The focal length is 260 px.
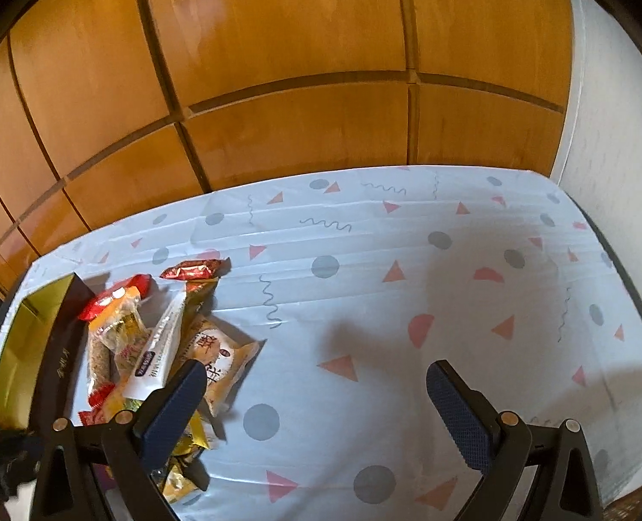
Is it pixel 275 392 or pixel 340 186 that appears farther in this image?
pixel 340 186

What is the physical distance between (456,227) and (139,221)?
21.10 inches

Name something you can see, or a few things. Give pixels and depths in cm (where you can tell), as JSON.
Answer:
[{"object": "white wall", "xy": [608, 113]}, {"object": "patterned worktop", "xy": [360, 263], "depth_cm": 28.2}]

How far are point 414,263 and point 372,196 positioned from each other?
135 mm

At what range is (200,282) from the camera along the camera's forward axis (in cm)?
27.5

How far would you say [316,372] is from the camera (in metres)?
0.204

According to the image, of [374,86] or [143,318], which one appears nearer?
[143,318]

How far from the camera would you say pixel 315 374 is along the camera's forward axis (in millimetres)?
203

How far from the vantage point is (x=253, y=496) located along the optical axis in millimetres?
131

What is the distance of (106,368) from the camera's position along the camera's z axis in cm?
19.9

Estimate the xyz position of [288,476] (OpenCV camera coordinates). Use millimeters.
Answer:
(-23, 156, 143)

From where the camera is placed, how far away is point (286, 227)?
1.111ft

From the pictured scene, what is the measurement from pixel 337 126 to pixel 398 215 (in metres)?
0.191

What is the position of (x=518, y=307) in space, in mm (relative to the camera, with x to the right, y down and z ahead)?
(208, 44, 216)

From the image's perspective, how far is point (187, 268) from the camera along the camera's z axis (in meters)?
0.288

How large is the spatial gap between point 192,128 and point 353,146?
282mm

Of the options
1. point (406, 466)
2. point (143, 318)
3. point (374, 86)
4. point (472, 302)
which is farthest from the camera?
point (374, 86)

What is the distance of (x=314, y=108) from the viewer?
1.227 ft
